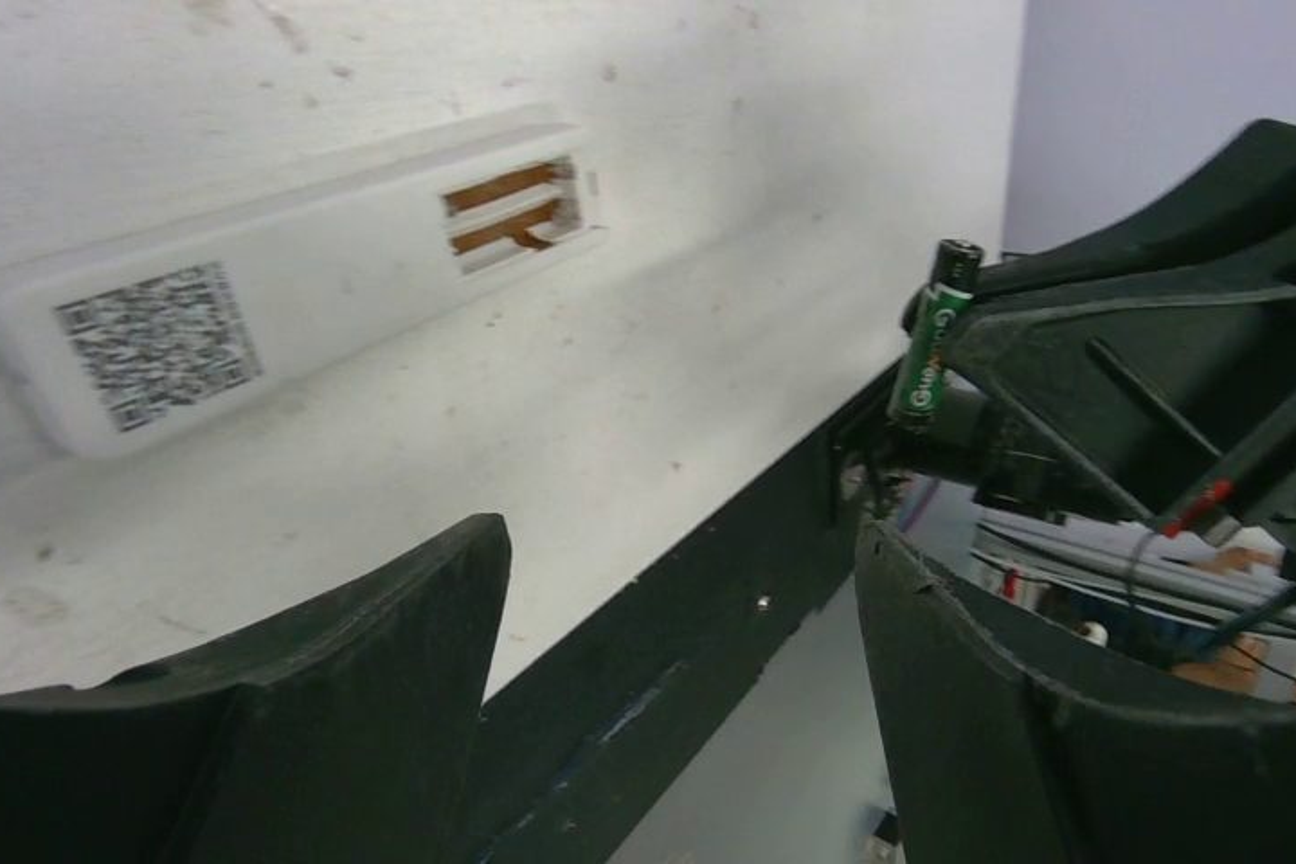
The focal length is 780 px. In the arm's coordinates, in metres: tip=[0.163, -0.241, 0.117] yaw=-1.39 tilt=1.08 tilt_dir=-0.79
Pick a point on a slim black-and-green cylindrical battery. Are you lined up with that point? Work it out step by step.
Slim black-and-green cylindrical battery: at (947, 296)
Where the gripper would land if it went straight down: (346, 425)
Offset right in the image ~ 0.058 m
Offset up in the image ~ 0.039 m
Image right, in the arm's axes = (cos(yaw), sin(yaw)) = (cos(-1.39), sin(-1.39)) = (0.180, -0.984)
Image up, in the arm's axes = (-sin(yaw), cos(yaw)) = (0.984, 0.180)
Move = offset right * image right + offset up * image up = 0.058 * (0.180, -0.984) + 0.039 * (0.984, 0.180) = (0.049, -0.050) m
New position = tip + move = (0.163, -0.241) + (0.049, -0.050) = (0.212, -0.291) m
Distance to move = sqrt(0.049**2 + (-0.050)**2) = 0.070 m
Lined up (within 0.02 m)? 0.070 >= 0.02, so no
